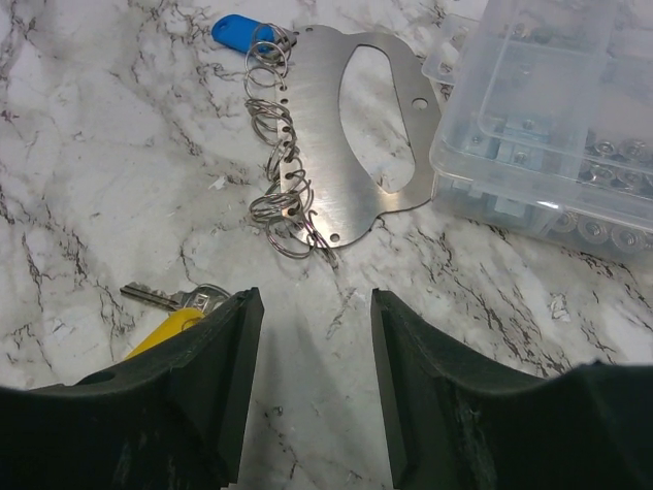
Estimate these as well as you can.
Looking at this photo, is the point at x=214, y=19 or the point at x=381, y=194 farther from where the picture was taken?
the point at x=214, y=19
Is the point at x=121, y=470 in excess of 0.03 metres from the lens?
yes
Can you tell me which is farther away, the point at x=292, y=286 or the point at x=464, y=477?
the point at x=292, y=286
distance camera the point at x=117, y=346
approx. 0.169 metres
